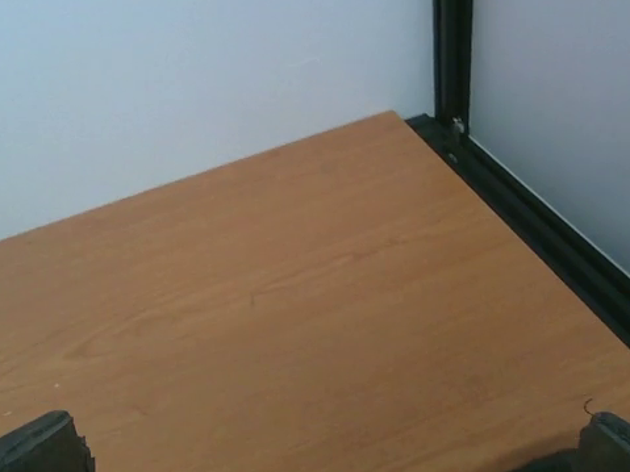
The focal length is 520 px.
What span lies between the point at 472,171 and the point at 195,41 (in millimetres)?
288

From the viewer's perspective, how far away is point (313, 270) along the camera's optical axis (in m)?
0.409

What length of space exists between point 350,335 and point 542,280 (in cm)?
14.1

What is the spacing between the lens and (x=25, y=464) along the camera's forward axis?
74 mm

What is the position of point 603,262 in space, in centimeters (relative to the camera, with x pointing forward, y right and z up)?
(39.7, 22.6, -2.1)

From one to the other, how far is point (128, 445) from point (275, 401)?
96 mm

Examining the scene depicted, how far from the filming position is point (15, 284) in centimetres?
46.2

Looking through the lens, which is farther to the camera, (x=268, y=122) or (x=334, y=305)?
(x=268, y=122)

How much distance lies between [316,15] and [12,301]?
376mm

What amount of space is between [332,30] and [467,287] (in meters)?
0.288

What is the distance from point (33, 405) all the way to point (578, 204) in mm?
457

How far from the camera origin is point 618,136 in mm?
374

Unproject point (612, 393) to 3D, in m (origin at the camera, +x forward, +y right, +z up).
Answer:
(0.286, 0.171, -0.090)

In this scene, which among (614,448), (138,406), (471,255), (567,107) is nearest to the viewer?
(614,448)

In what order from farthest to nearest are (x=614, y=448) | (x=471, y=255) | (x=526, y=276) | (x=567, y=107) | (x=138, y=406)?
(x=567, y=107) → (x=471, y=255) → (x=526, y=276) → (x=138, y=406) → (x=614, y=448)

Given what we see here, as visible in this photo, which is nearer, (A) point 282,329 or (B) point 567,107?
(A) point 282,329

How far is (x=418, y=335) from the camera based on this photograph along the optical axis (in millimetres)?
342

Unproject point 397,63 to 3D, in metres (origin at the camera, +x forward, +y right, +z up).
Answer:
(0.549, 0.088, 0.181)

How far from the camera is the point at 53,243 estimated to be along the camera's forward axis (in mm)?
499

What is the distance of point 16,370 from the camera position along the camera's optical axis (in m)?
0.383

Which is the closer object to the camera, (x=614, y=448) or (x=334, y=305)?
(x=614, y=448)

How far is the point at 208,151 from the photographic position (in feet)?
1.773

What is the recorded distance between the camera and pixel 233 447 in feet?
0.998
